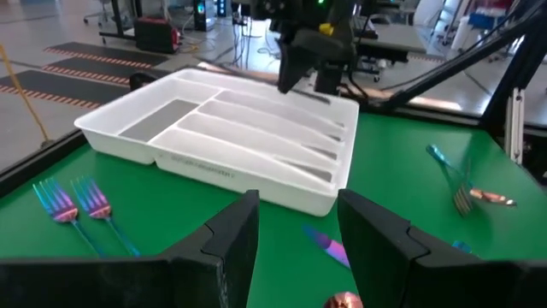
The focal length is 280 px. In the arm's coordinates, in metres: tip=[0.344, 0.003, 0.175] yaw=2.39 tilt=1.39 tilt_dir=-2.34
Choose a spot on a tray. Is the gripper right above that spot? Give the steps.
Tray: at (244, 137)
Going straight down, the gripper lands: below the picture
Offset right in the picture ~ -0.050 m
Offset up in the picture ~ 0.324 m
Picture right, in the arm's axes = (cos(yaw), sin(yaw)) = (cos(2.39), sin(2.39)) = (-0.731, 0.683)
Picture up, in the arm's axes = (-sin(yaw), cos(yaw)) = (-0.683, -0.731)
Move = offset right * picture right + offset up * picture up = -0.050 * (-0.731, 0.683) + 0.324 * (-0.683, -0.731) = (-0.185, -0.271) m
New position = tip + move = (0.344, 0.003) + (-0.185, -0.271) = (0.159, -0.268) m
Distance to move = sqrt((-0.185)**2 + (-0.271)**2) = 0.328 m
Lined up (within 0.02 m)? 0.328 >= 0.02, so no
